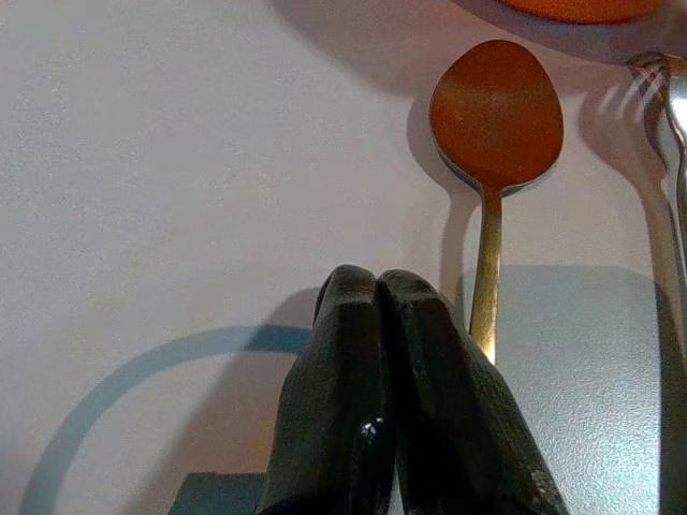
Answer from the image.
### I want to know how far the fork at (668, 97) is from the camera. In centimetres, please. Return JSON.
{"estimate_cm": 14.1}

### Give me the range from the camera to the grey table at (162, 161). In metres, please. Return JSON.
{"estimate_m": 0.123}

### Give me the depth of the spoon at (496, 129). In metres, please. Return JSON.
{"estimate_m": 0.131}

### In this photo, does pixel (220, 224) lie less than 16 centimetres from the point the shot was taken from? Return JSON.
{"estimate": true}

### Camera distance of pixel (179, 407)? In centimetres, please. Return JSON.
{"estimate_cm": 9.7}

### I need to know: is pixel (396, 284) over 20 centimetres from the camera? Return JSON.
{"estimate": false}

